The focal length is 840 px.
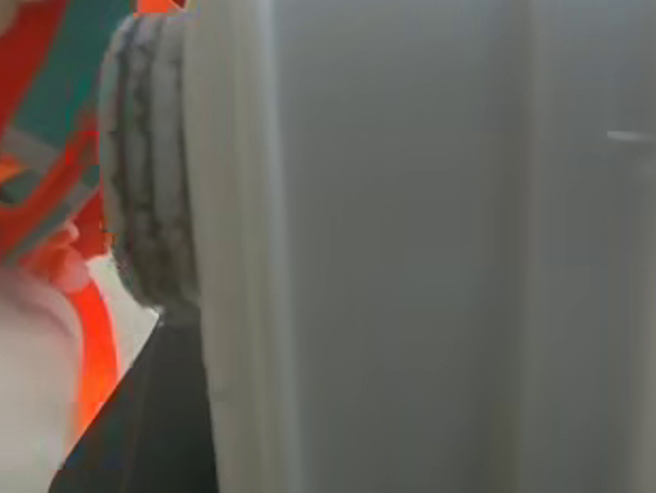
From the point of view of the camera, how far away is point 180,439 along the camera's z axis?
2.57 inches

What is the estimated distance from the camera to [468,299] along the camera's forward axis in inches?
2.30

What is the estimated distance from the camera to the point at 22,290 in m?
0.404

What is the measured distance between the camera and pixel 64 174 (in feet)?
1.246
